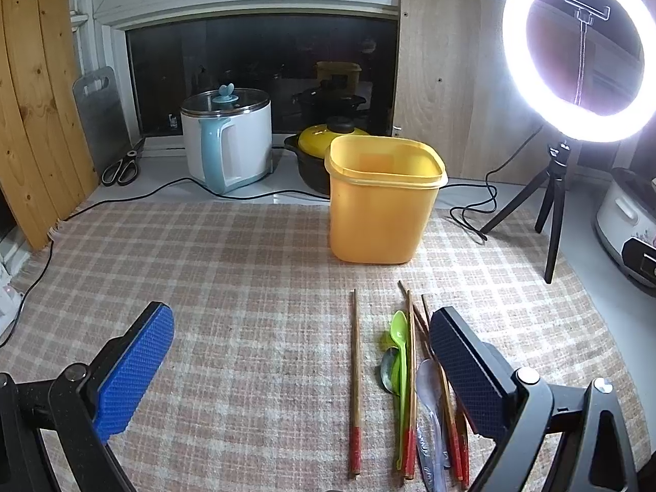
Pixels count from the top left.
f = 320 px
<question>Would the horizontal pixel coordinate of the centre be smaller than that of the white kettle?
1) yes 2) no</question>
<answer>2</answer>
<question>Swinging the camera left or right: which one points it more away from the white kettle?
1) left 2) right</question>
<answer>2</answer>
